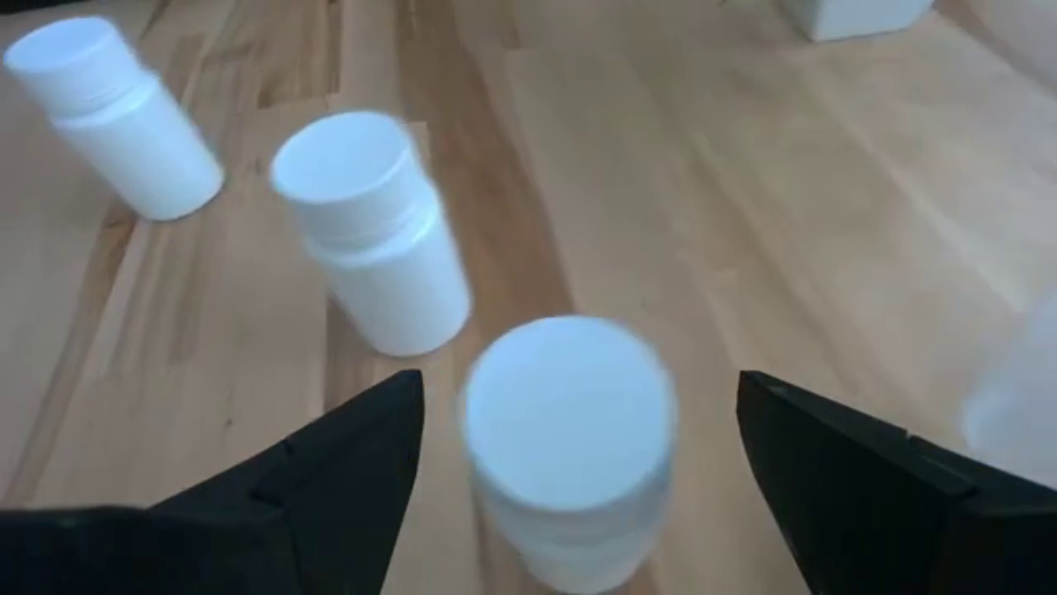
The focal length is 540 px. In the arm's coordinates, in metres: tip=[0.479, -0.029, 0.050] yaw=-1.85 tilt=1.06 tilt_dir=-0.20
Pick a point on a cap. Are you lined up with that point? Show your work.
Cap: pixel (75, 65)
Where the gripper would land if lowered vertically: (591, 391)
Error right in the image ≈ -0.171 m
Error up in the image ≈ 0.125 m
Image right, in the arm's axes = (cos(yaw), sin(yaw)) = (cos(-1.85), sin(-1.85)) = (-0.276, -0.961)
Image up, in the arm's axes = (-sin(yaw), cos(yaw)) = (0.961, -0.276)
Move = error right · image right + error up · image up = -0.171 · (-0.276, -0.961) + 0.125 · (0.961, -0.276) = (0.167, 0.130) m
Target = tip + move = (0.479, -0.029) + (0.167, 0.130) = (0.646, 0.101) m
Distance to move = √(0.167² + 0.130²) = 0.212 m
Lined up (within 0.02 m)? 0.212 ≥ 0.02, so no
